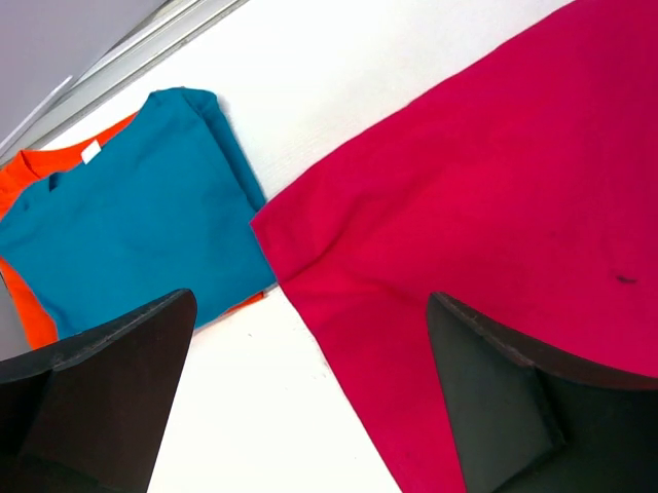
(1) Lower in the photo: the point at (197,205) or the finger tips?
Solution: The finger tips
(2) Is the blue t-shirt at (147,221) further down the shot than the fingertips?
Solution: No
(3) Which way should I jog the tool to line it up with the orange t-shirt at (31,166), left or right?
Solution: Left
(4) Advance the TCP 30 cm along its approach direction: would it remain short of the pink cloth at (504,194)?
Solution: No
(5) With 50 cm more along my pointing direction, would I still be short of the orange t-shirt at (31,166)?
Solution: No
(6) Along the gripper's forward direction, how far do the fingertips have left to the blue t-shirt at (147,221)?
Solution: 17.7 cm
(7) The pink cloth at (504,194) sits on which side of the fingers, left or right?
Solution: Right
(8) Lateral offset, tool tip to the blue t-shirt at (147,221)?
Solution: Left by 16.1 cm
